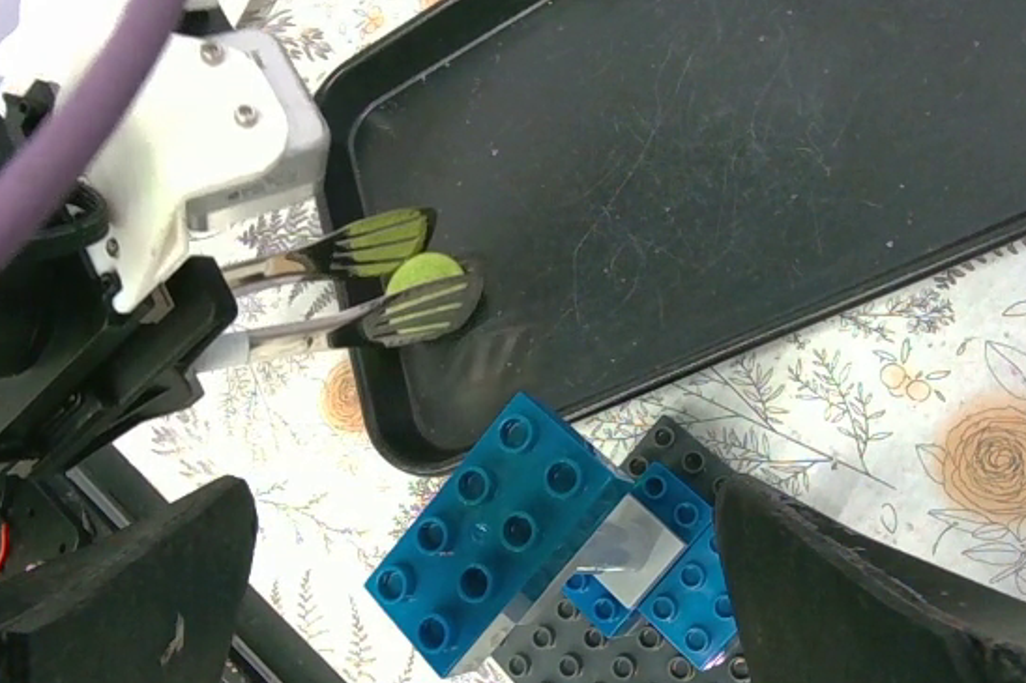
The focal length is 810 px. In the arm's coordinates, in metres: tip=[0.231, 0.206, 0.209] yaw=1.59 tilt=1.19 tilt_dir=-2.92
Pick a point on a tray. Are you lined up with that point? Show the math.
Tray: at (716, 128)
Going straight down, the gripper lands at: (567, 513)
Error right in the picture ~ 0.014 m
Error up in the picture ~ 0.189 m
Picture right, in the arm's axes = (cos(yaw), sin(yaw)) = (cos(1.59), sin(1.59)) = (-0.019, 1.000)
Picture up, in the arm's axes = (-sin(yaw), cos(yaw)) = (-1.000, -0.019)
Move = error right * picture right + error up * picture up = 0.014 * (-0.019, 1.000) + 0.189 * (-1.000, -0.019) = (-0.189, 0.010) m
Goal = tip + move = (0.231, 0.206) + (-0.189, 0.010) = (0.042, 0.216) m
Length of the move = sqrt((-0.189)**2 + 0.010**2) = 0.189 m
Lined up (within 0.02 m)? 0.189 >= 0.02, so no
